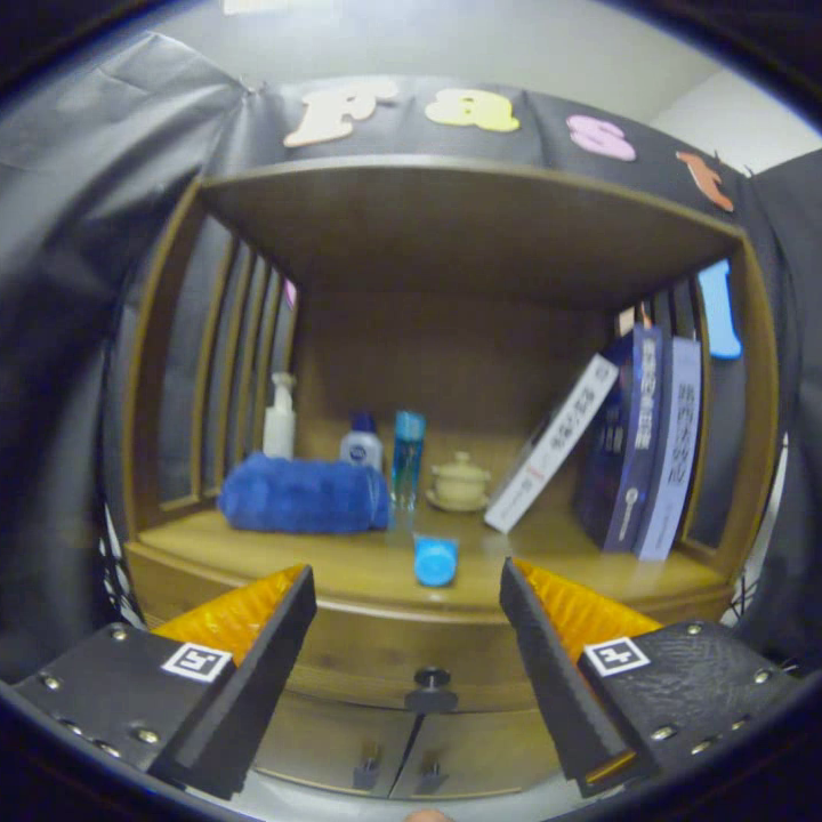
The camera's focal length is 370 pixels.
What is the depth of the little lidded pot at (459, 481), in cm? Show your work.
Physical size ≈ 7.3 cm
Opposite edges: (431, 478), (488, 486)
Apparent size = √((488 − 431)² + (486 − 478)²) = 58 px
Depth = focal length × physical size / apparent size = 370 × 7.3 / 58 = 46.6 cm
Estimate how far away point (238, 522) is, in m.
0.315
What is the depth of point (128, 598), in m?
0.555
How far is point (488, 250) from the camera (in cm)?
39.2
